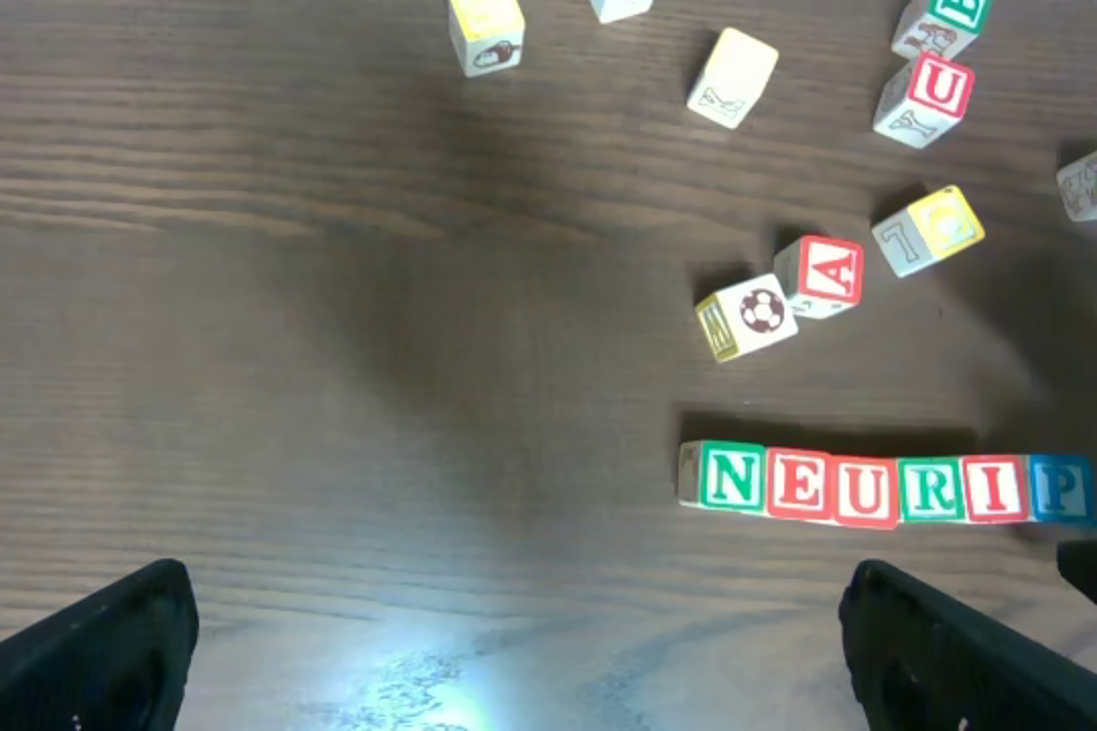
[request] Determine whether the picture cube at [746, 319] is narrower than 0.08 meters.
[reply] Yes.
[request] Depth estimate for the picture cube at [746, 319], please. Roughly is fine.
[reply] 30 centimeters.
